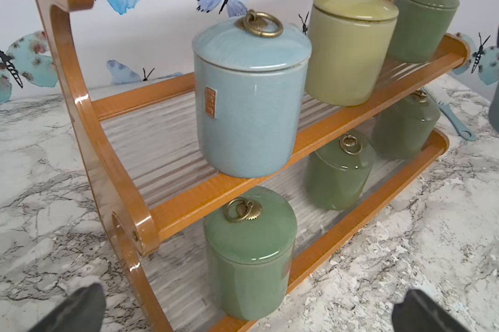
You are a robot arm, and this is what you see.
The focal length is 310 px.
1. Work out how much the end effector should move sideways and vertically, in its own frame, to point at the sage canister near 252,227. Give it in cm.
right by 1 cm; down by 10 cm
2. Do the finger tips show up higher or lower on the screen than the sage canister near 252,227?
lower
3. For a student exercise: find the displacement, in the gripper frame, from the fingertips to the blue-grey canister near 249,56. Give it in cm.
right by 0 cm; up by 4 cm; forward by 11 cm
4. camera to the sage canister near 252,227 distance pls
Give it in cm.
25 cm
